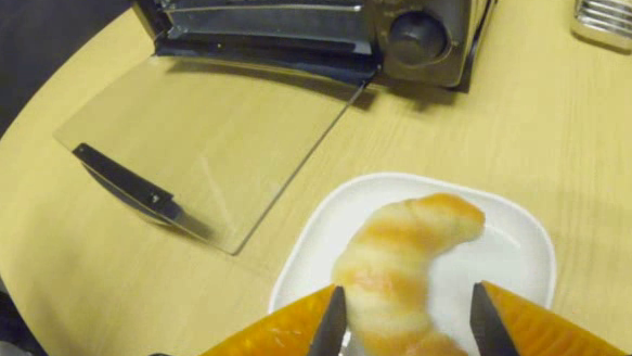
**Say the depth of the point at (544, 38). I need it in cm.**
25.5 cm

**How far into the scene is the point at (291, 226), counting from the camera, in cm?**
22.4 cm

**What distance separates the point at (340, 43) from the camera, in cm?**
26.2 cm

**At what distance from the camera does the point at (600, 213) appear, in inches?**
6.1 in

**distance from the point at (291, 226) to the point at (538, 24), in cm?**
32.4 cm

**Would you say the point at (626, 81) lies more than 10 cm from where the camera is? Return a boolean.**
true

